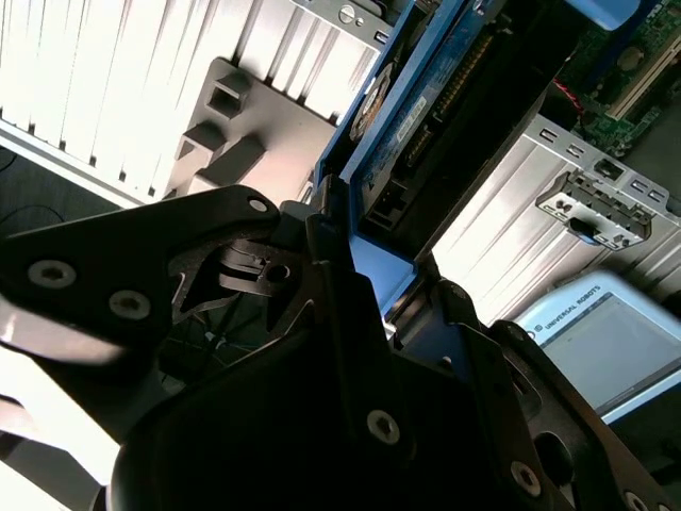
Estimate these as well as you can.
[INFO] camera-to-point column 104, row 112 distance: 0.49 meters.
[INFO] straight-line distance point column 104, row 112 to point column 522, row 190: 0.49 meters.
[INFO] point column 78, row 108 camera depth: 0.49 meters.
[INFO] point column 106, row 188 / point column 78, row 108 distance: 0.10 meters.
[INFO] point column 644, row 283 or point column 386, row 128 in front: Point column 386, row 128.
